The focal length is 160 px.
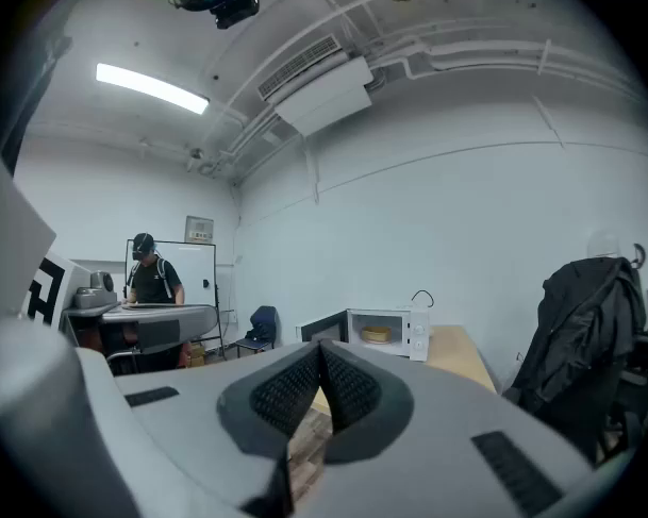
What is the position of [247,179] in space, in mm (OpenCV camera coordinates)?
(-1329, -1386, 2470)

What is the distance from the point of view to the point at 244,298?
2.347m

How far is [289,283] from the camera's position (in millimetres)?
1833

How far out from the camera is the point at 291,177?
74.75 inches

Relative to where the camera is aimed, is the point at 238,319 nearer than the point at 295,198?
No

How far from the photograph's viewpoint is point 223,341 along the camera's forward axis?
2110mm

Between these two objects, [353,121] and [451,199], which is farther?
[353,121]

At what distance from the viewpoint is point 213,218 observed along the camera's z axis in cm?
222.0

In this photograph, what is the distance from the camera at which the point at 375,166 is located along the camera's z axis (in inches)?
52.46

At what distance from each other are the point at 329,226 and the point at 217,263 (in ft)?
6.093

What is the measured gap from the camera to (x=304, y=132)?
1.507m

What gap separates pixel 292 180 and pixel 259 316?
1780mm

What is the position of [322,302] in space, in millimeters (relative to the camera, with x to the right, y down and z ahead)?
(-11, 440, 1586)

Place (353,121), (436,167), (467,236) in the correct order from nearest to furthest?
1. (467,236)
2. (436,167)
3. (353,121)

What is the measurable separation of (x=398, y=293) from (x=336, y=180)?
122.4 centimetres

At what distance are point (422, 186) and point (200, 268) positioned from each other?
2567 mm

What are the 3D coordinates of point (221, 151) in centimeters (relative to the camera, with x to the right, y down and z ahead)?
(-139.0, -146.4, 173.0)

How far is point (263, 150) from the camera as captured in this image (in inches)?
80.88

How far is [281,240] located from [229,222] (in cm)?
122.6

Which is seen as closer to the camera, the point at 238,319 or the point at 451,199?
the point at 451,199

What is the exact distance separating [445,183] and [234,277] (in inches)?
115.45

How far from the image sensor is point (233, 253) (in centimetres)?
245.1

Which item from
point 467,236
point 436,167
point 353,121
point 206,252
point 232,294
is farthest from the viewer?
point 232,294
